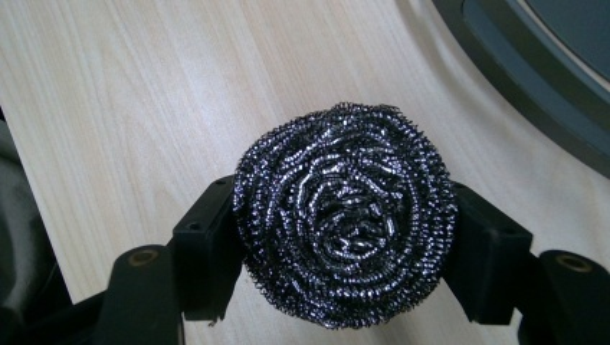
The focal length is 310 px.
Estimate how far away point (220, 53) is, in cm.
16.2
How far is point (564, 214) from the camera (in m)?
0.139
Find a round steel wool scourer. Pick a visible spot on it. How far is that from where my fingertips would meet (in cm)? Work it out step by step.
Where the fingertips would meet: at (329, 190), depth ≈ 11.2 cm
Round steel wool scourer: at (346, 209), depth ≈ 6.1 cm
Ahead = object depth - fingertip depth = 6.1 - 11.2 = -5.1 cm
Right of the fingertips ≈ -0.1 cm
Down from the fingertips ≈ 0.1 cm
Total distance = √(ahead² + right² + down²) = √((-5.1)² + (-0.1)² + 0.1²) = 5.1 cm
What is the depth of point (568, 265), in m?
0.060
